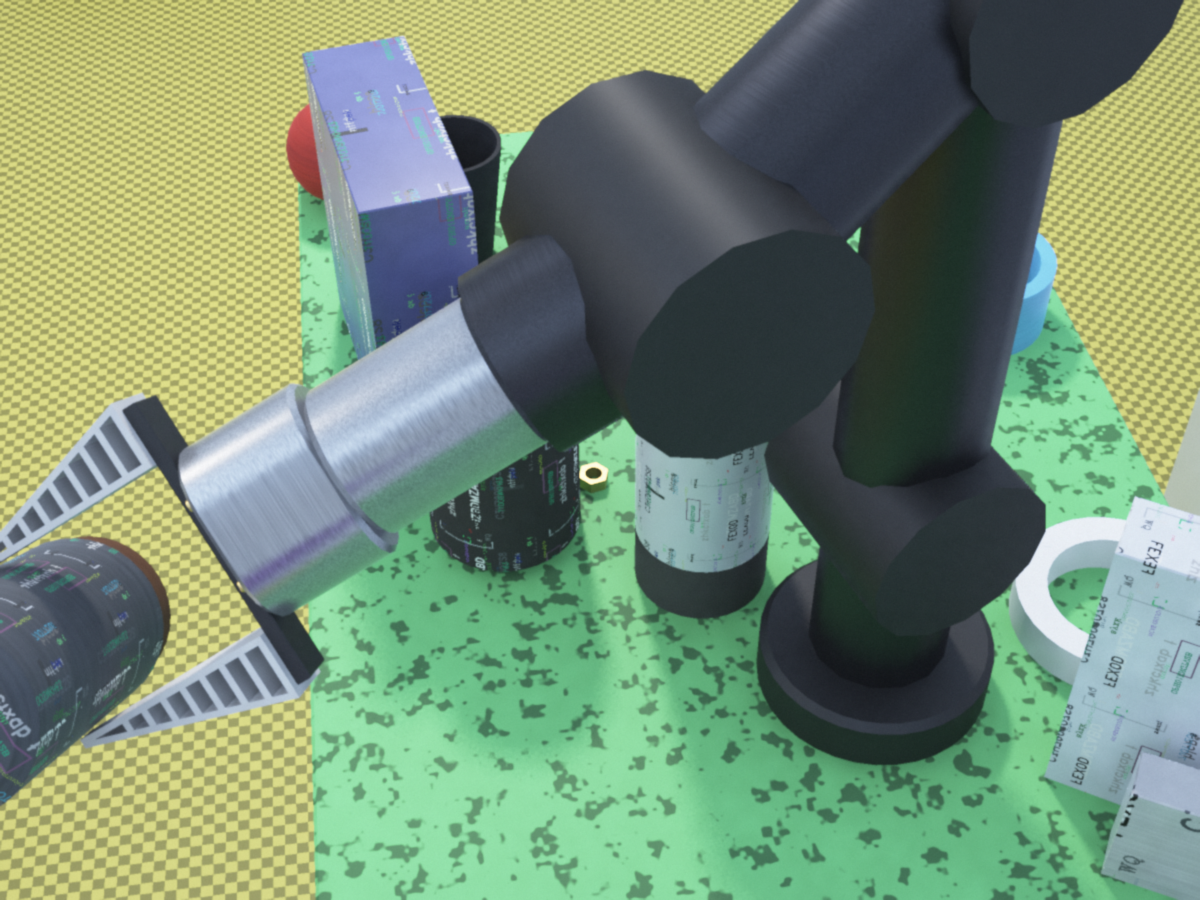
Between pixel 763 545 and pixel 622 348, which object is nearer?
pixel 622 348

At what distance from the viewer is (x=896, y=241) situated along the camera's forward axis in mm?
673

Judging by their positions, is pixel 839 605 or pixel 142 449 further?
pixel 839 605

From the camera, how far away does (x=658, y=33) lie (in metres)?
2.74

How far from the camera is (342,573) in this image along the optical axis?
59.9 centimetres

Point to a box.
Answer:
(387, 189)

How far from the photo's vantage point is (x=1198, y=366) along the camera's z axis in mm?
2152

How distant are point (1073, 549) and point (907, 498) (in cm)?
23.8

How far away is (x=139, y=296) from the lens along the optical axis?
2267 mm

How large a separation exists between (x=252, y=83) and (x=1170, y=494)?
159.5cm

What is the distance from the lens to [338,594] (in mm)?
957

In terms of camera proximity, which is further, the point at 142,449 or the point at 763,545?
the point at 763,545

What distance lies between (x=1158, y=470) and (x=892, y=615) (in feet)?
4.43

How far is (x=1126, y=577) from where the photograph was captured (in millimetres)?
748

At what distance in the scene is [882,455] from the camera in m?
0.75

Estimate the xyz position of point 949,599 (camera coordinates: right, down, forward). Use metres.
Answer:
(0.167, 0.071, 0.795)

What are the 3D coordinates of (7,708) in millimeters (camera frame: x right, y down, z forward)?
(-195, 85, 549)

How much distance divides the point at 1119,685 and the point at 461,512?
1.185 feet
